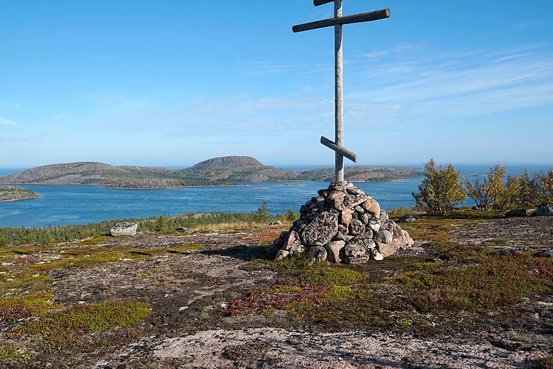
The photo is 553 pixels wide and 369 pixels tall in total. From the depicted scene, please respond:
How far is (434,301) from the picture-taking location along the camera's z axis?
13079 mm

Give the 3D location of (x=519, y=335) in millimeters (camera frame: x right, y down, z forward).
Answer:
(6978, 4344, 10054)

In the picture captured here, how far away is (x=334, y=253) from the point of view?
2054 cm

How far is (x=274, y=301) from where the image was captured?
14.2 m

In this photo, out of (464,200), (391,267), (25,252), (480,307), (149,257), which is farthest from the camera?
(464,200)

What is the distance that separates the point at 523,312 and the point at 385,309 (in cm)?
443

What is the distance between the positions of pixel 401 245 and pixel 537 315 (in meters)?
11.4

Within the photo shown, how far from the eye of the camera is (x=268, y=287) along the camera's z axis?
16.3 m

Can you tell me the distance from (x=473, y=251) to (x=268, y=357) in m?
16.9

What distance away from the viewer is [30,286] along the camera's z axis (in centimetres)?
1844

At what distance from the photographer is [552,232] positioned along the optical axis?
26.3m

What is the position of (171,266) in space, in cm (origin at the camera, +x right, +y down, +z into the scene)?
(-674, 527, 2205)

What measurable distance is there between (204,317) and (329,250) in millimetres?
9913

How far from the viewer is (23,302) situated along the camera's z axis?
594 inches

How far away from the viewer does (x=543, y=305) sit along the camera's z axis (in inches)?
484

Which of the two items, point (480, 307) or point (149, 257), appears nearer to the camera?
point (480, 307)

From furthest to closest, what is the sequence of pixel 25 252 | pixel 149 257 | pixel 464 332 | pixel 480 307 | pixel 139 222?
pixel 139 222
pixel 25 252
pixel 149 257
pixel 480 307
pixel 464 332

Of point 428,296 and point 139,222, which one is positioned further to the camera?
point 139,222

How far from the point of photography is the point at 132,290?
55.7 feet

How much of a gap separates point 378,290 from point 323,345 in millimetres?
6056

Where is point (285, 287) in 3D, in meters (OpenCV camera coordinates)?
(0.40, 4.84, 16.13)

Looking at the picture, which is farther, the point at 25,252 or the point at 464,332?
the point at 25,252

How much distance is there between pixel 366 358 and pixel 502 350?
3.55 metres
